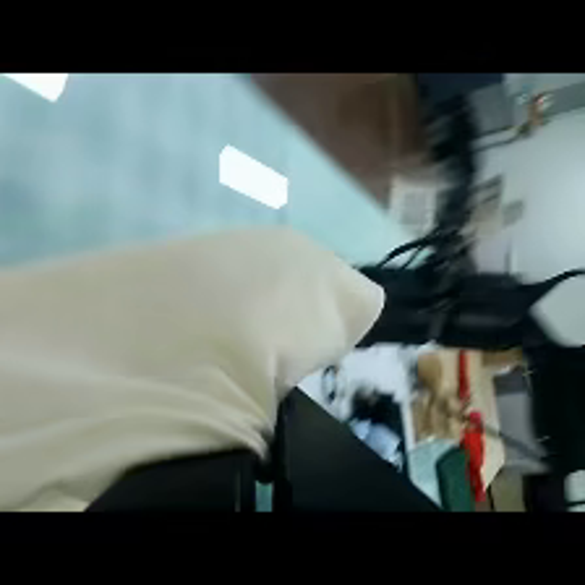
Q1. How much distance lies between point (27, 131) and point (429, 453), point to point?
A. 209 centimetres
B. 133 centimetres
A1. B

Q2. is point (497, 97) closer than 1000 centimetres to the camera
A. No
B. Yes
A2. B

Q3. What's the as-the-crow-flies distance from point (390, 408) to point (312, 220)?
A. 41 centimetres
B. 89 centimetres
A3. A

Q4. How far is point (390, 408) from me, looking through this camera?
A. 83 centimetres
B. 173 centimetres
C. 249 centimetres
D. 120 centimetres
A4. D

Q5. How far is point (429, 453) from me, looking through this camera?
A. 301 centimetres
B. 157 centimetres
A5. B

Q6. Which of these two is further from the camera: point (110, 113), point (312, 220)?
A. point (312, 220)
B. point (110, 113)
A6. A

